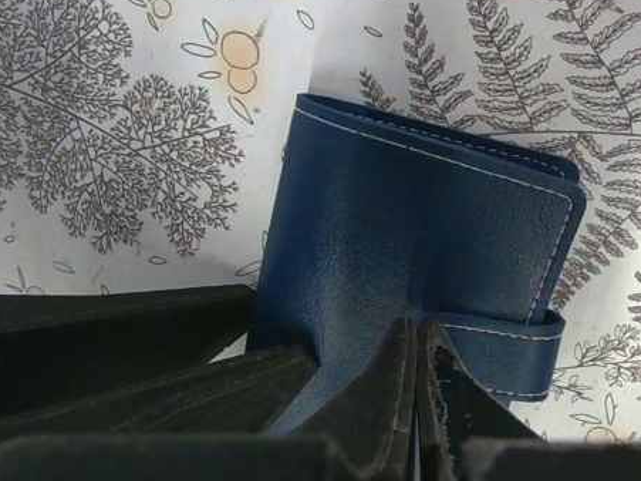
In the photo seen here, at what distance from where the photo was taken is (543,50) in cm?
14.9

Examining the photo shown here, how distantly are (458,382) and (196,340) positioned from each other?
0.316 ft

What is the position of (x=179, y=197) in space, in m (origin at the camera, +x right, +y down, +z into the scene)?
(-0.040, -0.013, 0.190)

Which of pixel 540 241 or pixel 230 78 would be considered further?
pixel 230 78

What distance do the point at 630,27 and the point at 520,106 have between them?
0.032 metres

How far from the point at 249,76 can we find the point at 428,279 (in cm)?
7.5

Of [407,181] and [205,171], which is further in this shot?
[205,171]

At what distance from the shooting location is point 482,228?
14.7 centimetres

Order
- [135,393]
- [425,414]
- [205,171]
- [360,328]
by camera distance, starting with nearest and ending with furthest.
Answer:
[425,414] → [135,393] → [360,328] → [205,171]

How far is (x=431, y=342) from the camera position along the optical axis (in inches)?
4.88

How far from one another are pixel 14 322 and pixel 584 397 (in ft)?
0.479

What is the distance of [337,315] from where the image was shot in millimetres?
164

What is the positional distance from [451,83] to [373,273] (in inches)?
2.11

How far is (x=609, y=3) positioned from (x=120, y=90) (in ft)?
0.443

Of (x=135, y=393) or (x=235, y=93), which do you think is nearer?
(x=135, y=393)

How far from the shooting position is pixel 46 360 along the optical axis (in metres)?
0.156

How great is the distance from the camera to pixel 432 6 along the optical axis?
0.156 meters

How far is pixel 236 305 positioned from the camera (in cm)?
18.0

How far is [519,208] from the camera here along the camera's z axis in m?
0.144

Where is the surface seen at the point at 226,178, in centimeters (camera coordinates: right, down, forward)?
(-2.6, -1.8, 18.4)

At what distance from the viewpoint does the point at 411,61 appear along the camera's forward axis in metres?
0.160

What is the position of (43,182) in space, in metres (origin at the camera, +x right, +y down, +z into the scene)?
(-0.083, -0.017, 0.203)

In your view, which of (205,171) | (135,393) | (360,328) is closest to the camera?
(135,393)
